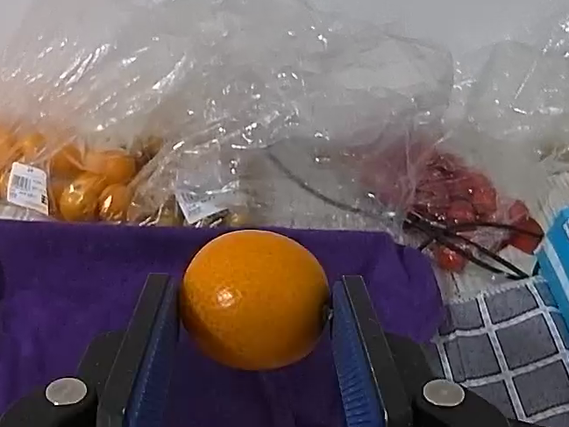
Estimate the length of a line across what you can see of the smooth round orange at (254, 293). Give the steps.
Physical span ≈ 3.1 cm
Endpoints: (245, 370), (262, 231)
Span in pixels = sqrt((262 - 245)^2 + (370 - 231)^2) = 140 px
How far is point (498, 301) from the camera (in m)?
0.349
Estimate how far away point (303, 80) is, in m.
0.349
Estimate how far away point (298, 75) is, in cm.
35.0
